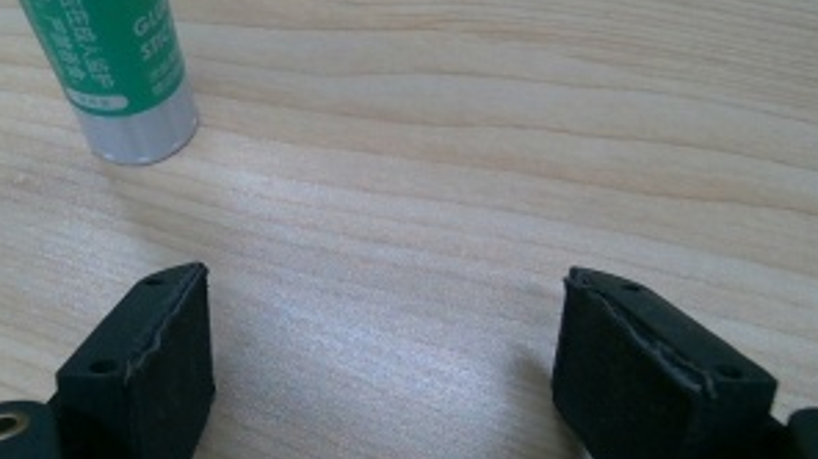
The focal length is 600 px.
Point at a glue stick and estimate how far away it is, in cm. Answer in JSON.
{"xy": [95, 6], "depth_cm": 9.8}
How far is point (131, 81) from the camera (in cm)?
11.2
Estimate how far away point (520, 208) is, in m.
0.125
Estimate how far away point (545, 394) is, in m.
0.106
